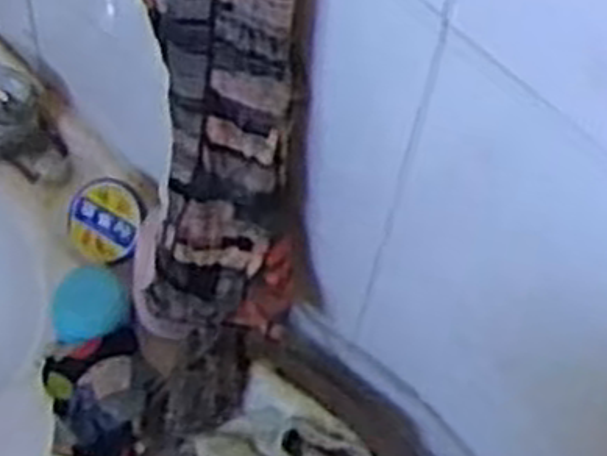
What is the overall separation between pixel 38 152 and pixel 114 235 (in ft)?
0.395

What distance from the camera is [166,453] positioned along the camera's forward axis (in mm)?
917

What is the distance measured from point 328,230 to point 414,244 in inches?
3.45

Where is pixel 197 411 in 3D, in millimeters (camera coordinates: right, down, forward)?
(-80, 138, 899)

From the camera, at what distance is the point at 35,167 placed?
3.496 feet

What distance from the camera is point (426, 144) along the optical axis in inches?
26.33

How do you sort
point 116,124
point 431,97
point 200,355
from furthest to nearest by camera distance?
point 116,124
point 200,355
point 431,97

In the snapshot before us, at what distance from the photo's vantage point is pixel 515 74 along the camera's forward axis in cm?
55.8

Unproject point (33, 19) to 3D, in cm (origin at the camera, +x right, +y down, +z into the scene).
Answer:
(-23.4, -18.1, 102.2)

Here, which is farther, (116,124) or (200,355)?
(116,124)

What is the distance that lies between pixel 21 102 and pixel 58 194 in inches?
3.43

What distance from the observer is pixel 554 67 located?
53.3 cm

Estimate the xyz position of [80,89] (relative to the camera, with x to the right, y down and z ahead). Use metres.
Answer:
(-0.201, -0.125, 1.066)

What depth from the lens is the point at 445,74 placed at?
1.998 ft

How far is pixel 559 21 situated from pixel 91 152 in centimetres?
64.0

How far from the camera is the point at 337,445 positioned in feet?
2.869

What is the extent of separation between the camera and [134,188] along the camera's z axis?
1047mm

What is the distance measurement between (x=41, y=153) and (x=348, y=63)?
1.536 ft

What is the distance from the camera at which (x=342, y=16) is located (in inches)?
25.65

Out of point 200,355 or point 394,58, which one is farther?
point 200,355

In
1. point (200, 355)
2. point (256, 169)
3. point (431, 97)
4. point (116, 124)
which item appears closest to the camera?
point (431, 97)

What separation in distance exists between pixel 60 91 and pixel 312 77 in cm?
41.5
